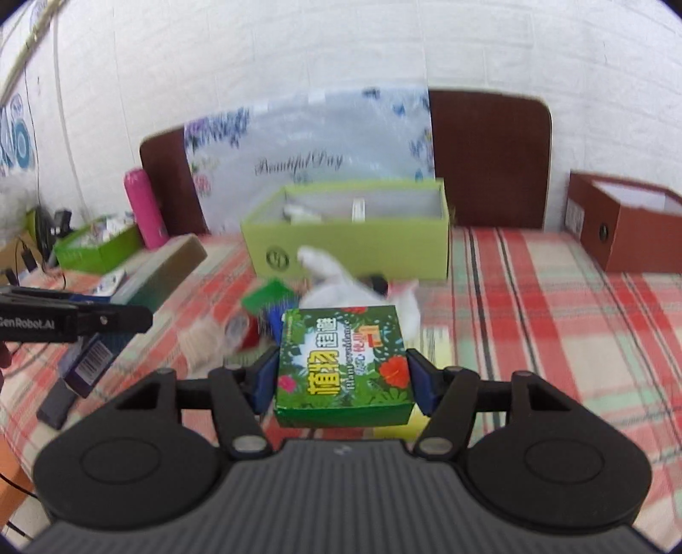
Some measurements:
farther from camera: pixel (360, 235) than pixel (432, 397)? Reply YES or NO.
YES

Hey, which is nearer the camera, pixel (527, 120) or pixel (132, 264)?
Pixel (527, 120)

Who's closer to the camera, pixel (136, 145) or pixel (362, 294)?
Pixel (362, 294)

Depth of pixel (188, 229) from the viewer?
About 26.8 inches

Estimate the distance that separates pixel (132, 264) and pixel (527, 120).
About 32.6 inches

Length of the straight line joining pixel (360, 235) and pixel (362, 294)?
About 4.2 inches

